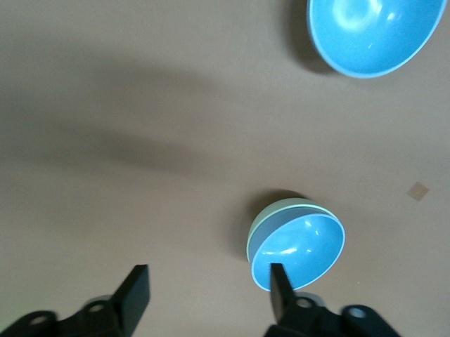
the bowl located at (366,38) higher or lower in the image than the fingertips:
higher
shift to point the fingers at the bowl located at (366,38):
right by 0.170 meters, up by 0.201 meters
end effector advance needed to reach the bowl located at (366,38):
0.163 meters
